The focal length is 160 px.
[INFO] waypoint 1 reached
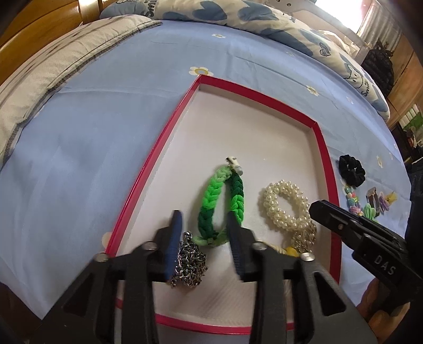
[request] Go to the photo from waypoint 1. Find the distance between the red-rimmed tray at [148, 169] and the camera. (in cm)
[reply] About 13.2 centimeters
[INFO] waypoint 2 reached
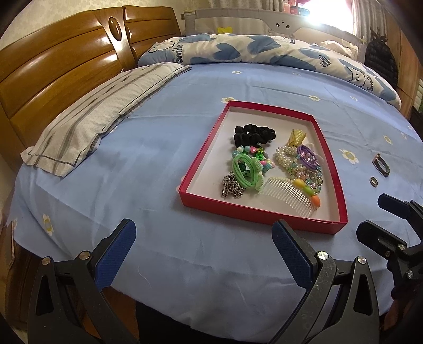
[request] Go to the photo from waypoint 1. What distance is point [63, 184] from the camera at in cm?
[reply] About 12.5 centimeters
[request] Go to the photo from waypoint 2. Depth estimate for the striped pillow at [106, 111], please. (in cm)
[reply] About 37.2 centimeters
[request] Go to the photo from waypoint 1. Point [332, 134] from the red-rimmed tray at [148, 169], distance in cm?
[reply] About 35.0 centimeters
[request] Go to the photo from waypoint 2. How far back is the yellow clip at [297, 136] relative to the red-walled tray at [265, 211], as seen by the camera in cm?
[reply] About 8.6 centimeters
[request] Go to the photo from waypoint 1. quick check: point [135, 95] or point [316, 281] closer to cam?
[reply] Point [316, 281]
